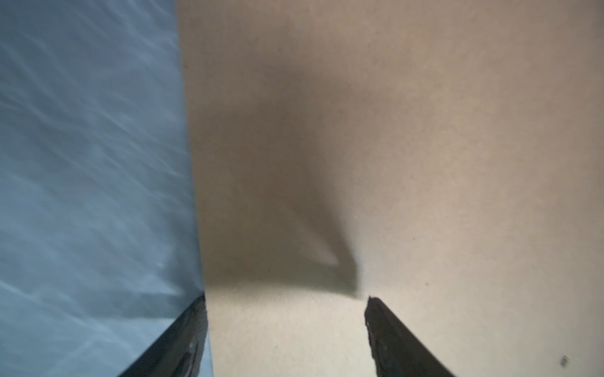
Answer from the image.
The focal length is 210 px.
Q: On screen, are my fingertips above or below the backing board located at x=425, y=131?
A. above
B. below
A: B. below
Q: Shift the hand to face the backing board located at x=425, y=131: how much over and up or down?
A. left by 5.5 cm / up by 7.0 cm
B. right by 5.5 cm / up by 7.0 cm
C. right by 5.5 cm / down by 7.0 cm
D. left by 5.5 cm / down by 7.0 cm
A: B. right by 5.5 cm / up by 7.0 cm
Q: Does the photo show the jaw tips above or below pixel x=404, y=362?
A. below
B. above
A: B. above
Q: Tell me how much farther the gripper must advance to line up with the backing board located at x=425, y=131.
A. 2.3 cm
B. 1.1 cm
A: A. 2.3 cm
